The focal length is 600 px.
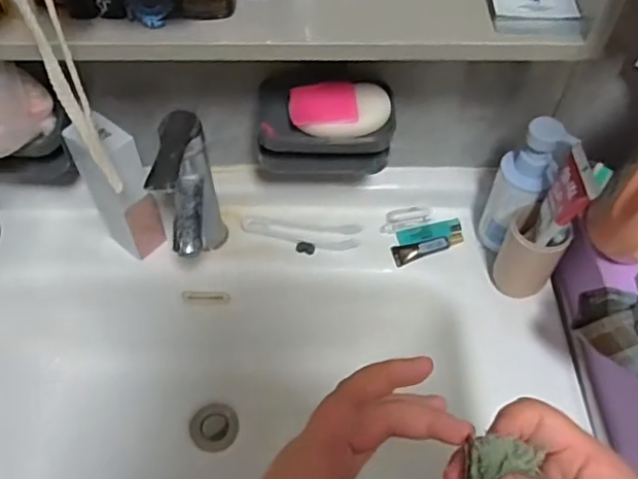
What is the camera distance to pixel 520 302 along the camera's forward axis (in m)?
0.661

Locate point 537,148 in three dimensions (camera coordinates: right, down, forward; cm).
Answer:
(21.0, -8.7, 56.7)

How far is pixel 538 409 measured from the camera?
11.22 inches

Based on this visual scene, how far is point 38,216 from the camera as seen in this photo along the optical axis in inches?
28.51

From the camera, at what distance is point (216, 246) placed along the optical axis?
704 millimetres

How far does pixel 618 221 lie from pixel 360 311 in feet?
0.968

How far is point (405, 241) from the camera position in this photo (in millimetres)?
707

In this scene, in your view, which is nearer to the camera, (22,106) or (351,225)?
(22,106)

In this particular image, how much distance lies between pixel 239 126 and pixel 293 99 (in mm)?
165

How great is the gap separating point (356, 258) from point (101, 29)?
0.370m

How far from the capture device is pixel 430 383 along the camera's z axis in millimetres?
656

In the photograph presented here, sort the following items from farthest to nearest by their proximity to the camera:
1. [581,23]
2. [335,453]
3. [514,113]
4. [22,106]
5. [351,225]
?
1. [351,225]
2. [514,113]
3. [22,106]
4. [581,23]
5. [335,453]

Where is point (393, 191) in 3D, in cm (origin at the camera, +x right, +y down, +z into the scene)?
(9.3, -6.0, 73.6)

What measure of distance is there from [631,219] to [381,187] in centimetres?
30.6

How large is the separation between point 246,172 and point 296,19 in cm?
24.5

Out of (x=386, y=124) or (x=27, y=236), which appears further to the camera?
(x=27, y=236)

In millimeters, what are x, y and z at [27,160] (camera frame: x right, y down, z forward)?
(-281, -76, 577)

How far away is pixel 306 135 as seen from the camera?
0.555 metres

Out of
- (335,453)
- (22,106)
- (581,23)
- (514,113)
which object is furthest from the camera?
(514,113)

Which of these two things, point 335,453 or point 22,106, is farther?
point 22,106

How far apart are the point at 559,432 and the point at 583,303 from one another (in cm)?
31.2

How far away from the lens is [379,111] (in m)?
0.554

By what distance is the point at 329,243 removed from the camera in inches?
27.66
